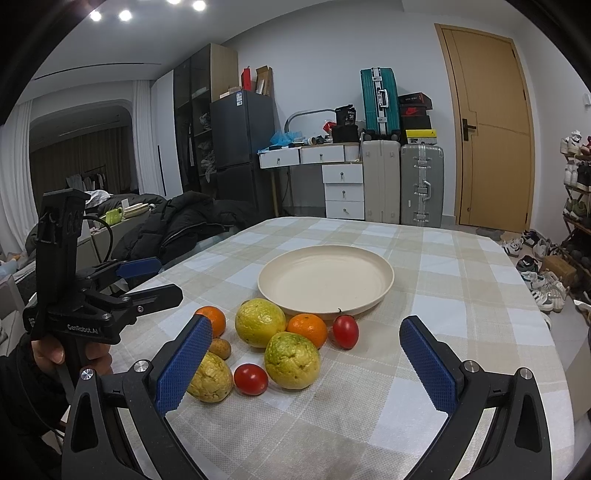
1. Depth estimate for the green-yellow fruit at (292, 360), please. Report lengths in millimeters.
~180 mm
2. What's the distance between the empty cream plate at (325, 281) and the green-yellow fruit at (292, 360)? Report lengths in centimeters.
~21.0 cm
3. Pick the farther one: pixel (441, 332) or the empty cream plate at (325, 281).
The empty cream plate at (325, 281)
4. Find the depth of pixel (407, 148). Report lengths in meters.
~1.767 m
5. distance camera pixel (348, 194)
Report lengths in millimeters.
~2219 mm
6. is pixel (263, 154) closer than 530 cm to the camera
Yes
